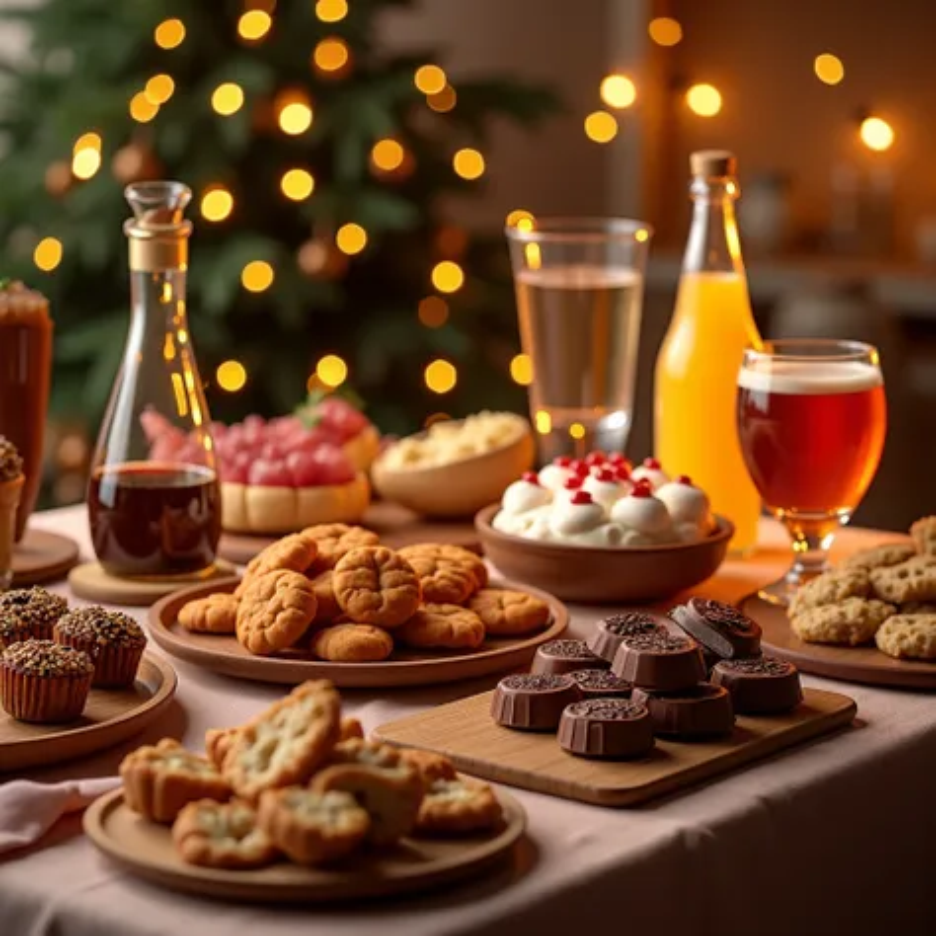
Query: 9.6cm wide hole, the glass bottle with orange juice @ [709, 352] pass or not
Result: Yes.
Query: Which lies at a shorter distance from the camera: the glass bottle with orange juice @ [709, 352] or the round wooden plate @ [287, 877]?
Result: The round wooden plate.
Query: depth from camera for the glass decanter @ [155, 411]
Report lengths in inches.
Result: ~75.9in.
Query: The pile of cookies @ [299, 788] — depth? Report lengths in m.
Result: ~1.367m.
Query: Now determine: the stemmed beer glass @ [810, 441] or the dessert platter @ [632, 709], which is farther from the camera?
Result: The stemmed beer glass.
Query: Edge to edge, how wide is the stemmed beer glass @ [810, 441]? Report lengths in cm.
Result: ~9.7cm.
